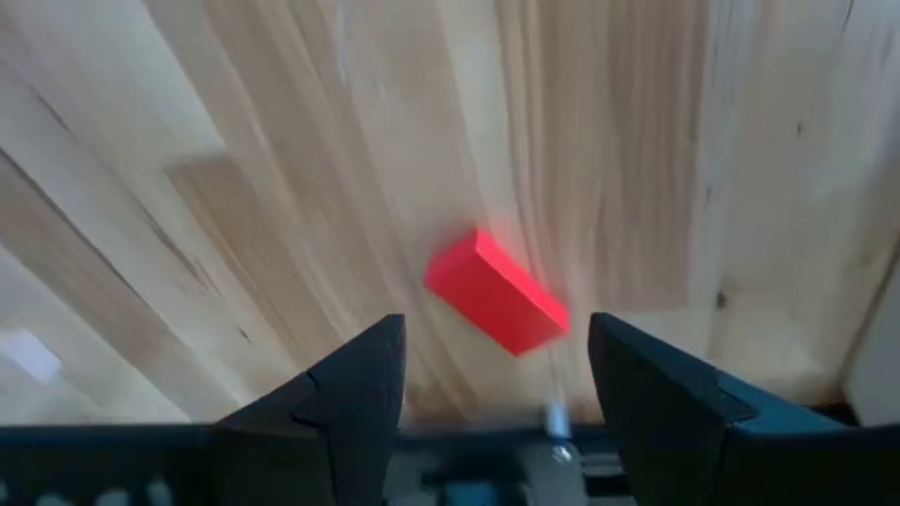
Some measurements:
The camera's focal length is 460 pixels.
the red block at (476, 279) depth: 19cm.
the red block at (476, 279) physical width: 3cm.
